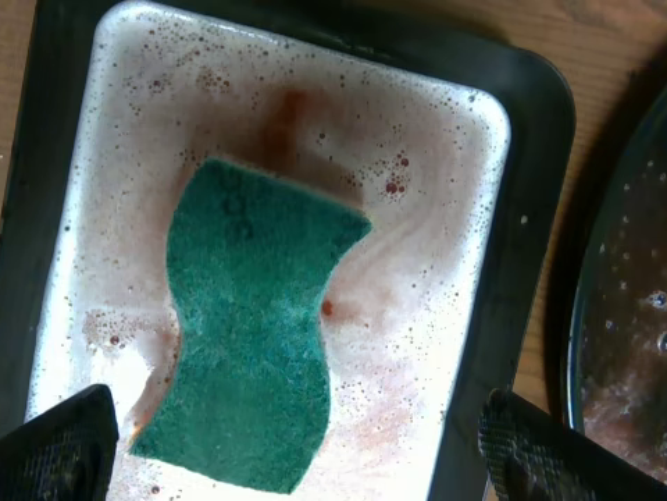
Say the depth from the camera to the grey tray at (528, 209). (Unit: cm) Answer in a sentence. The range from the camera to the grey tray at (528, 209) is 20.6 centimeters.
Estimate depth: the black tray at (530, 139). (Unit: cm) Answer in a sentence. From where the picture was taken, the black tray at (530, 139) is about 20.2 centimeters away.
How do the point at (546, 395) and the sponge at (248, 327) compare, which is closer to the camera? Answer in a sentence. Looking at the point at (546, 395) and the sponge at (248, 327), the camera sits closer to the sponge at (248, 327).
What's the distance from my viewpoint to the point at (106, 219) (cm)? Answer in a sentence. The camera sees the point at (106, 219) at a depth of 17.1 centimeters.
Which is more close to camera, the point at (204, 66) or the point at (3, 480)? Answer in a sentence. Comparing the point at (204, 66) with the point at (3, 480), the nearer to the camera is the point at (3, 480).
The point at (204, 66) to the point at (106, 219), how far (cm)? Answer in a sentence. The straight-line distance between the point at (204, 66) and the point at (106, 219) is 7.1 centimeters.
